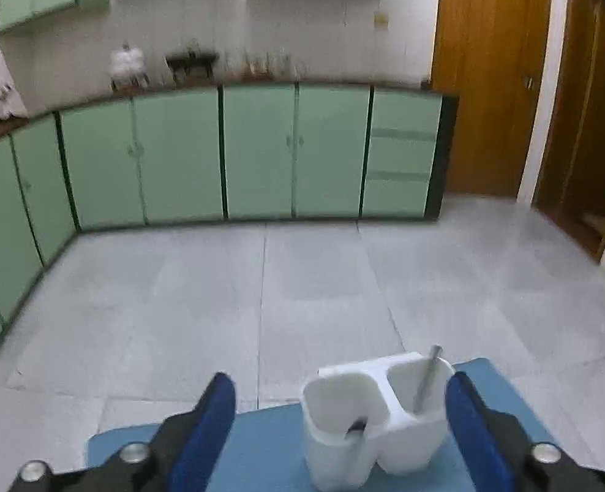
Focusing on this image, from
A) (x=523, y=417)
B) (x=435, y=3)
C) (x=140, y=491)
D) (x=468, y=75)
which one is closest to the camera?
(x=140, y=491)

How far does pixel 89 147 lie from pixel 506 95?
2705mm

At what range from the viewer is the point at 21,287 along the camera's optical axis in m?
1.392

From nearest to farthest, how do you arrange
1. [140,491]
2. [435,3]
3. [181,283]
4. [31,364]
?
[140,491]
[31,364]
[181,283]
[435,3]

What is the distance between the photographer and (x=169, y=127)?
1788 millimetres

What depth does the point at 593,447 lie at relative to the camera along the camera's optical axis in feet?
2.582

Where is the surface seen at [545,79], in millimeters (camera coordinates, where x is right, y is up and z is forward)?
(1740, 1300, 2175)

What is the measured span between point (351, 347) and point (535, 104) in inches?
93.28

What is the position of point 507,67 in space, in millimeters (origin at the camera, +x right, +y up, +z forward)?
(1400, 1315, 2169)

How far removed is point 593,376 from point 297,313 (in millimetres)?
1195

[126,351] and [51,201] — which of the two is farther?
[51,201]

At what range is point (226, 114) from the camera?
1778 mm

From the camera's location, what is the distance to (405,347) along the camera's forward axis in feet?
4.090

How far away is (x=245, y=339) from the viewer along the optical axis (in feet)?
4.224

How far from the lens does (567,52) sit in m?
1.942

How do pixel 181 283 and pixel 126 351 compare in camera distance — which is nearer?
pixel 126 351

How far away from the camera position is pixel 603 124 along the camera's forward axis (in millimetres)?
2138

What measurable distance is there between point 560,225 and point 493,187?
60.8 cm

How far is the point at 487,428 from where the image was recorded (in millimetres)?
79

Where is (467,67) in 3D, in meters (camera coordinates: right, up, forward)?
(1.074, 1.250, 2.179)

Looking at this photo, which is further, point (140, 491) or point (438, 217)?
point (438, 217)

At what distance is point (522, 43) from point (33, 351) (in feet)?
10.895

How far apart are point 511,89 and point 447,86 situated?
1.716 ft
